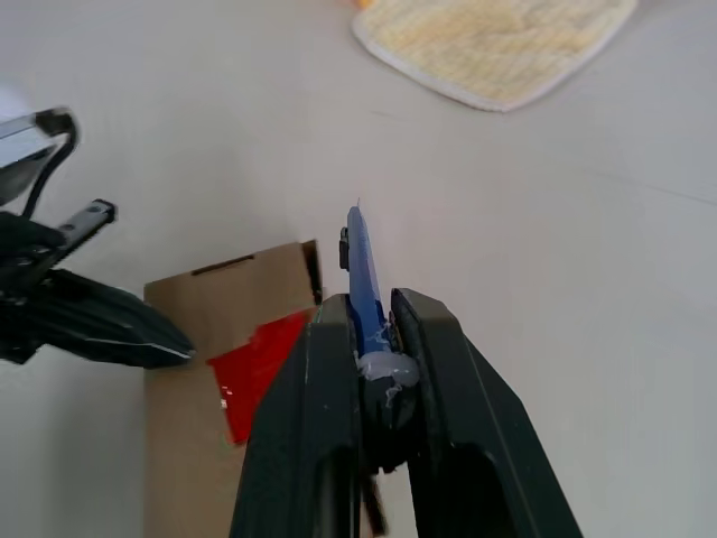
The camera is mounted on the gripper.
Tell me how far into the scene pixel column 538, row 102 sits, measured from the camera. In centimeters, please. ~35.9 cm
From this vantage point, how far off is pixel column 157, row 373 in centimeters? ~20.1 cm
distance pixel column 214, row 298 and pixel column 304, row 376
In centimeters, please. ~16.1 cm
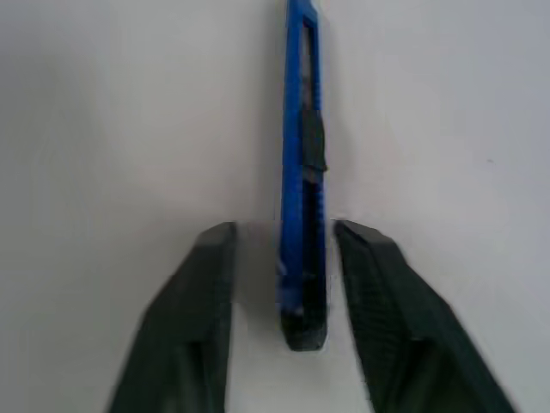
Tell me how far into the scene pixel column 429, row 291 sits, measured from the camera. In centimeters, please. ~6.6 cm
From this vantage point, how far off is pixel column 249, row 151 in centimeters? ~11.0 cm
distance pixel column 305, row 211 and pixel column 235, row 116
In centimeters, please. ~4.2 cm
